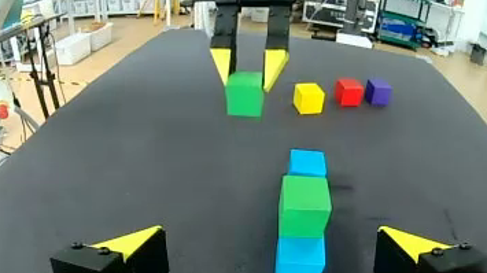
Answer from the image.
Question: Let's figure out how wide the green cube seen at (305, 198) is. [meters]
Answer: 0.031 m, roughly.

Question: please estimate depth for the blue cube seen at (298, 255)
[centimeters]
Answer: Somewhere near 17.3 cm.

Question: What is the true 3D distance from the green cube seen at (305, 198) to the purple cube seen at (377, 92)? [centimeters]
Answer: About 29.0 cm, straight-line.

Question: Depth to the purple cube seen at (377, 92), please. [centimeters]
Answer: It's 41.5 cm away.

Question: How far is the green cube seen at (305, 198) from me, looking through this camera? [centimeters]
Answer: 17.5 cm.

